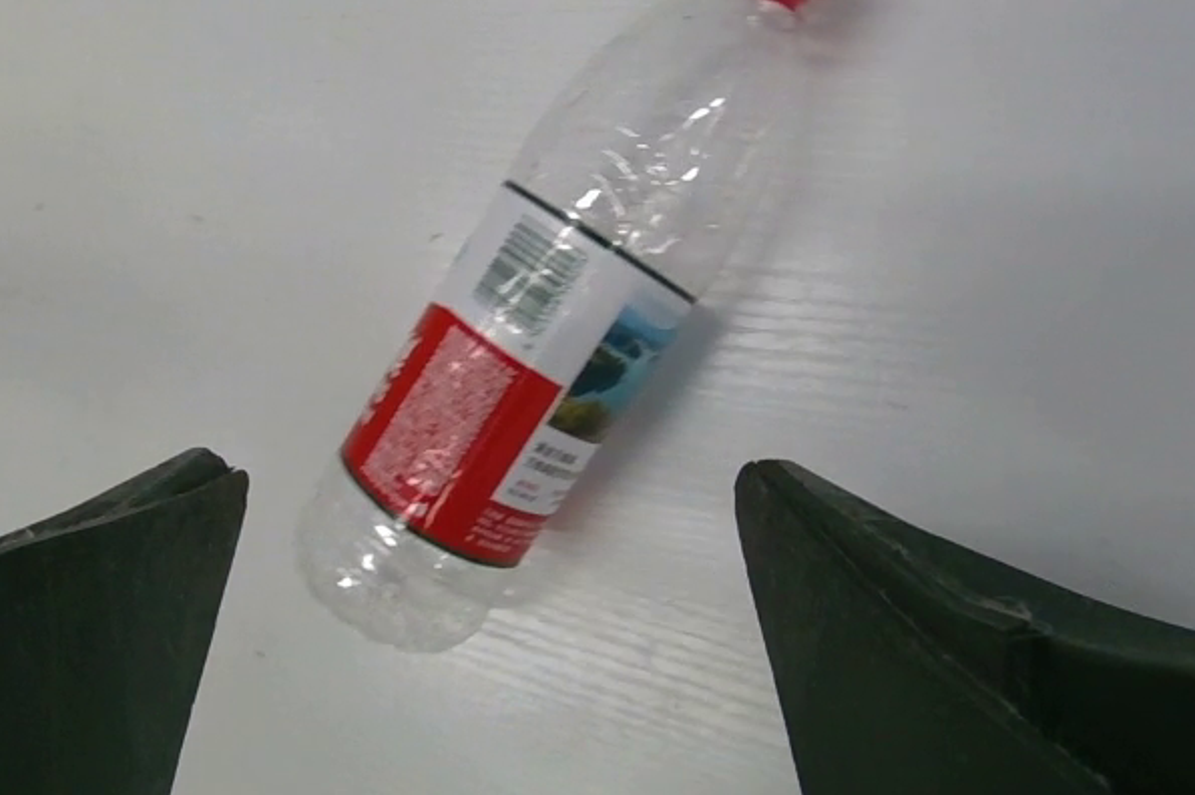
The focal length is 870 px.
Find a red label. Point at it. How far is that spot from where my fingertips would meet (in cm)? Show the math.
Where the fingertips would meet: pixel (484, 468), depth ~ 14.9 cm
Red label: pixel (454, 410), depth ~ 22.3 cm
Ahead = object depth - fingertip depth = 22.3 - 14.9 = 7.4 cm
Right of the fingertips ~ -0.9 cm
Down from the fingertips ~ -0.6 cm
Total distance = sqrt(ahead**2 + right**2 + down**2) = sqrt(7.4**2 + (-0.9)**2 + (-0.6)**2) = 7.5 cm
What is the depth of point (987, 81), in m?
0.23
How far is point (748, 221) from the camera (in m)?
0.26
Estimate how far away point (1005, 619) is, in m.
0.08
